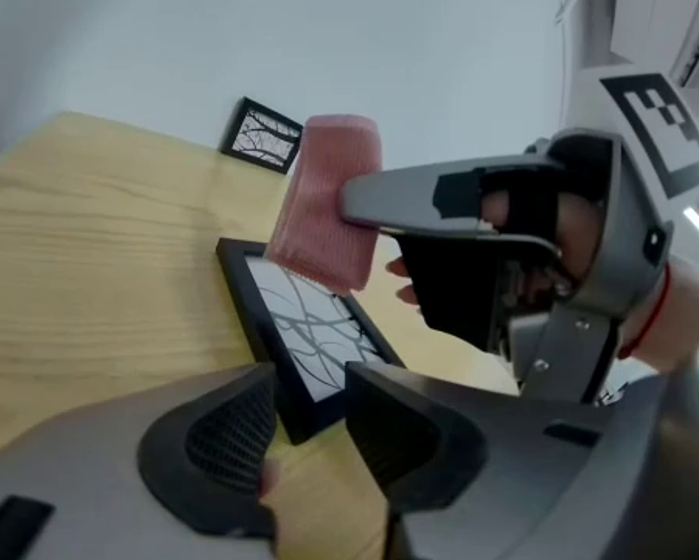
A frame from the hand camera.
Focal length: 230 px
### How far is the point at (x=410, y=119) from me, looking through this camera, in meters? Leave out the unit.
0.543

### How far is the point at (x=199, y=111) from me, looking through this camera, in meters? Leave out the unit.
0.266

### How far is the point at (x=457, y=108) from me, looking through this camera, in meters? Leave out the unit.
0.609

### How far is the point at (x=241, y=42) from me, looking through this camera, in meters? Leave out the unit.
0.222

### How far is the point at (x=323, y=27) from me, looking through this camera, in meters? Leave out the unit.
0.265

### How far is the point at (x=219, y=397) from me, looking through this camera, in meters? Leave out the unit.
0.065

